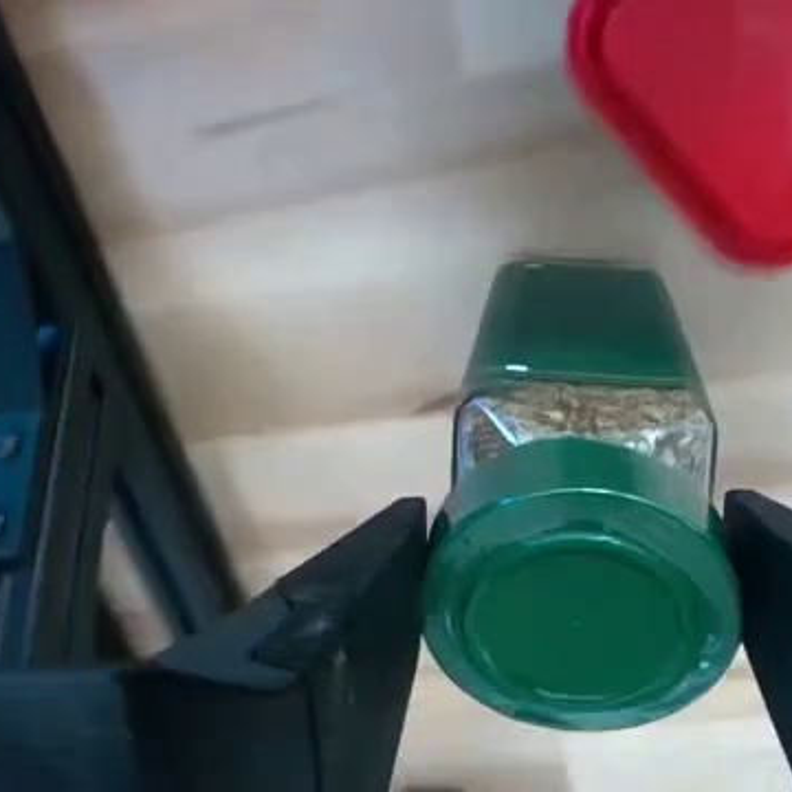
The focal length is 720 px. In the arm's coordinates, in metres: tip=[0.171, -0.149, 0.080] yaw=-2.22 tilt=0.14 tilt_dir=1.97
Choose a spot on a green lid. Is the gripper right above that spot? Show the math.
Green lid: pixel (579, 639)
Where the gripper would land: (568, 525)
Gap right in the picture ≈ 0.001 m
Gap up in the picture ≈ 0.000 m
Picture right, in the arm's axes = (cos(yaw), sin(yaw)) = (cos(-2.22), sin(-2.22)) = (-0.605, -0.797)
Picture up, in the arm's axes = (-sin(yaw), cos(yaw)) = (0.797, -0.605)
Move = gap right × picture right + gap up × picture up = 0.001 × (-0.605, -0.797) + 0.000 × (0.797, -0.605) = (-0.001, -0.001) m
Target = tip + move = (0.171, -0.149) + (-0.001, -0.001) = (0.170, -0.150) m
Length of the move = √((-0.001)² + (-0.001)²) = 0.001 m
Lined up (within 0.02 m)? 0.001 < 0.02, so yes
